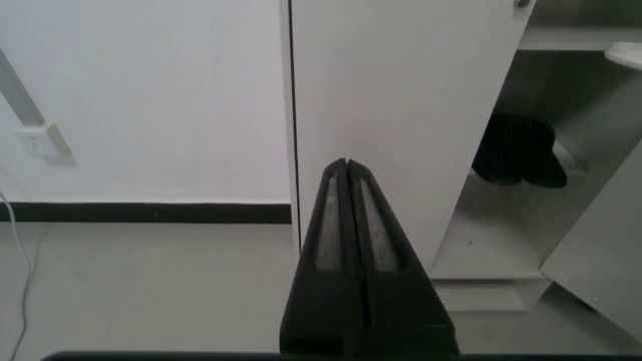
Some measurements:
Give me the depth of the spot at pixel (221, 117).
The depth is 78.2 cm.

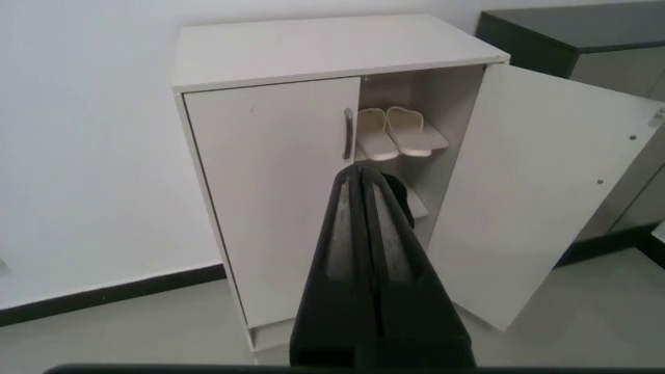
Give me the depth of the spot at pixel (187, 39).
The depth is 61.7 cm.

